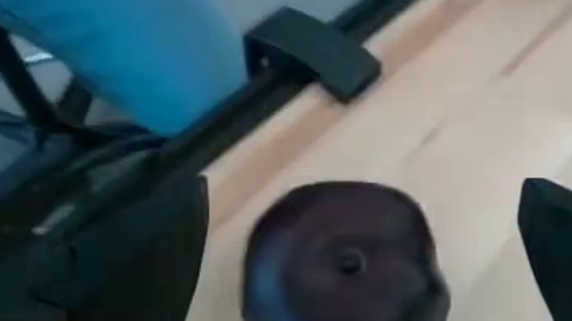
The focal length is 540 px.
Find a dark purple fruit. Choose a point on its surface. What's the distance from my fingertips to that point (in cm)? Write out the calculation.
Where the fingertips would meet: at (369, 199), depth ~ 10.9 cm
Dark purple fruit: at (345, 297), depth ~ 12.4 cm
Forward = object depth - fingertip depth = 12.4 - 10.9 = 1.5 cm
Right of the fingertips ~ -0.4 cm
Down from the fingertips ~ 2.5 cm
Total distance = sqrt(forward**2 + right**2 + down**2) = sqrt(1.5**2 + (-0.4)**2 + 2.5**2) = 2.9 cm
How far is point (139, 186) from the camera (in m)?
0.19
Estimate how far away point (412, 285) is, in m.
0.13
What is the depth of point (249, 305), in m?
0.13
